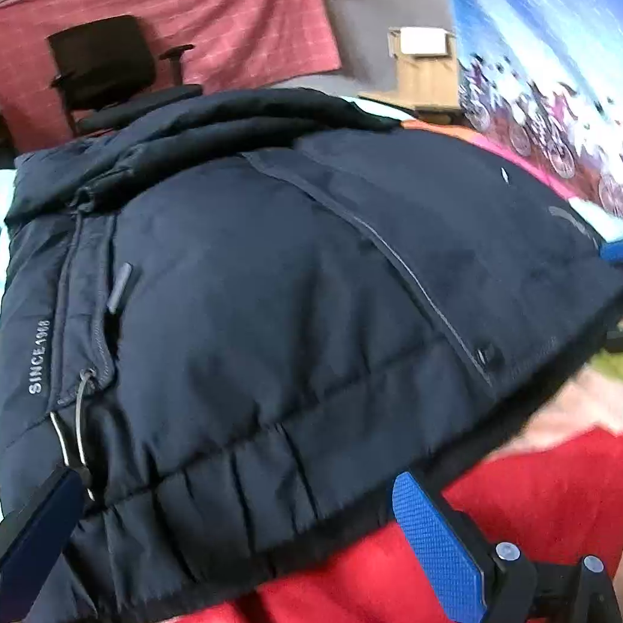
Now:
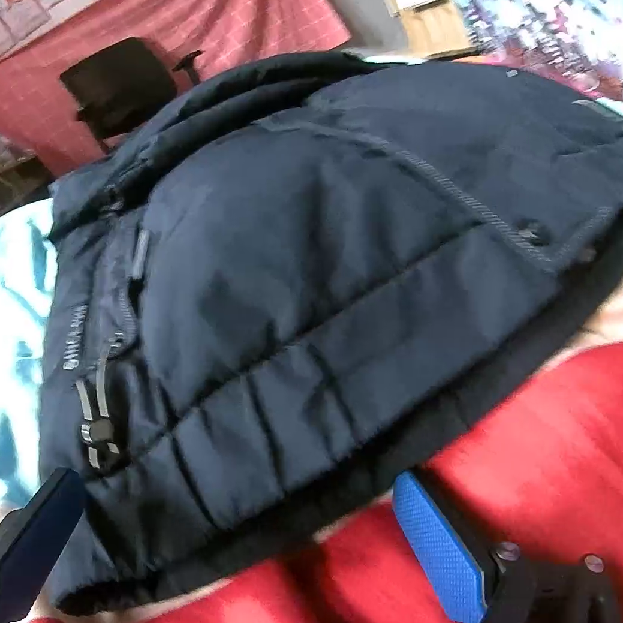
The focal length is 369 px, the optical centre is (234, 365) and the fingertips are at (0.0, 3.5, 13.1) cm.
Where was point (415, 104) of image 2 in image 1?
[406, 188]
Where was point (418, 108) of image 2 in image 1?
[408, 194]
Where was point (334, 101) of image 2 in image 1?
[326, 154]
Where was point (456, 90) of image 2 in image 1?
[447, 183]
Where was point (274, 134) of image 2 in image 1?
[265, 183]
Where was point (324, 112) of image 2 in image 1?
[316, 168]
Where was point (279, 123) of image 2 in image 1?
[267, 164]
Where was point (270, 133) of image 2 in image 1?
[260, 178]
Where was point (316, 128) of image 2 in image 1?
[308, 188]
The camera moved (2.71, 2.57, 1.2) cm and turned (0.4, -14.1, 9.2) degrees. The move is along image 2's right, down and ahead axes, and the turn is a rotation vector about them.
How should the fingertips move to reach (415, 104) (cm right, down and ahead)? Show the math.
In image 1: (406, 188)
Lens distortion: too large to triangulate
Depth ≈ 15.0 cm
Right of the camera ≈ 10.2 cm
Down from the camera ≈ -14.7 cm
Offset = (right, down, depth) - fingertips = (10.2, -14.7, 15.0) - (0.0, 3.5, 13.1) = (10.2, -18.2, 1.9) cm
Between the fingers? no
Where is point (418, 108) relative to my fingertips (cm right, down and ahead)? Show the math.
In image 1: (408, 194)
Lens distortion: too large to triangulate
Depth ≈ 14.5 cm
Right of the camera ≈ 10.0 cm
Down from the camera ≈ -14.0 cm
Offset = (right, down, depth) - fingertips = (10.0, -14.0, 14.5) - (0.0, 3.5, 13.1) = (10.0, -17.5, 1.4) cm
Between the fingers? no
